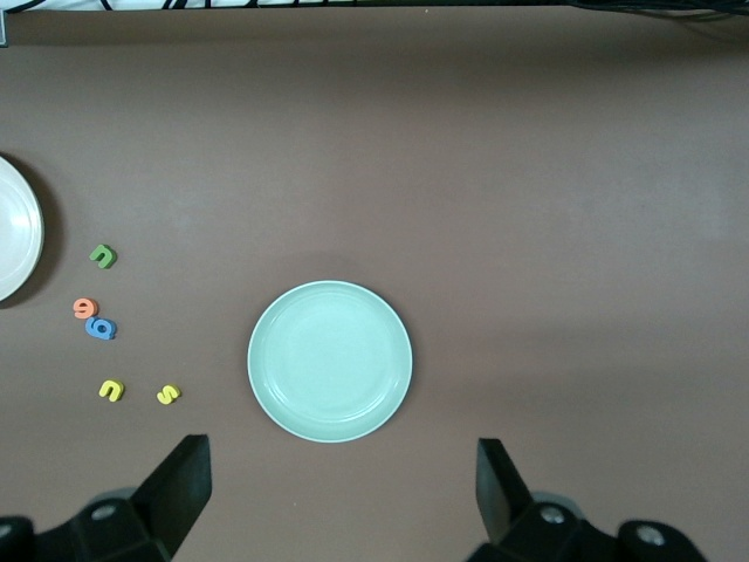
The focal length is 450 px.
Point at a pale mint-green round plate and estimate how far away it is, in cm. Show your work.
Location: (329, 354)
Edges: (248, 361), (411, 361)
Size in the image = 411 - 248 = 163 px
Real size ≈ 19.7 cm
Distance from the camera = focal length · real size / size in the image = 450 · 19.7 / 163 = 54.4 cm
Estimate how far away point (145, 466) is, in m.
0.582
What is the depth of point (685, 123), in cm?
55.5
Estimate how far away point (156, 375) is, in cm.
57.3
